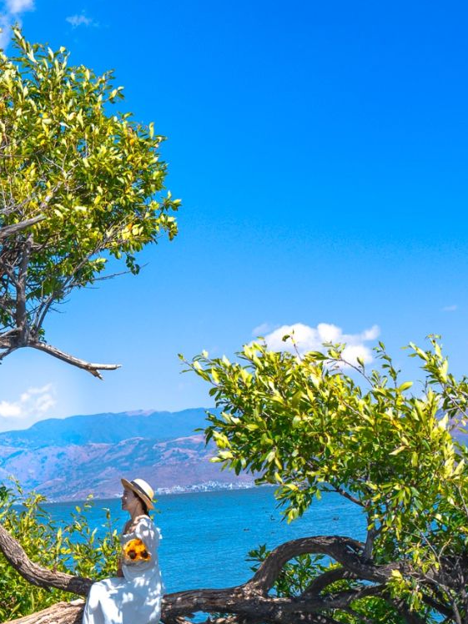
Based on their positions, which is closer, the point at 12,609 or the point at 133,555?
the point at 133,555

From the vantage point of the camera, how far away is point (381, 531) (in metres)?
13.4

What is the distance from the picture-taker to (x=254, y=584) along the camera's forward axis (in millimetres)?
14979

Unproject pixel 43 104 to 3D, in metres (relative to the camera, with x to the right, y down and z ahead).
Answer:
(-3.05, -3.30, 16.63)

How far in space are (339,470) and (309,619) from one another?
11.6 ft

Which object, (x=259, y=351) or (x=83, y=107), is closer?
(x=259, y=351)

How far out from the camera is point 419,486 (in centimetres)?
1326

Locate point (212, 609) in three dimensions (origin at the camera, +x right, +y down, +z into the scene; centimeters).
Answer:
(-31, 447, 1507)

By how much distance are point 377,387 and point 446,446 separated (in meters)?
1.16

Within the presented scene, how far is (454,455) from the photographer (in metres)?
13.2

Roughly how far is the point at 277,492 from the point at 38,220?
487cm

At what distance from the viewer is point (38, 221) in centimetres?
1403

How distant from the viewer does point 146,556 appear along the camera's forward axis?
43.8 feet

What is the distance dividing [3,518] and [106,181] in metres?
6.81

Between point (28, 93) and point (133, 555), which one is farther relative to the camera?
point (28, 93)

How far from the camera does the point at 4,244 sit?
16002 mm

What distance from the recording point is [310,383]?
1327 cm

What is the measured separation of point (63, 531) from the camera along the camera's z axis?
1860cm

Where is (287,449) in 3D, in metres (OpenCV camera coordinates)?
(0.70, 1.80, 13.39)

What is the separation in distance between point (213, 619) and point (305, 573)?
1.70 meters

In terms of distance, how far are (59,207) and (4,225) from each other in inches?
59.6
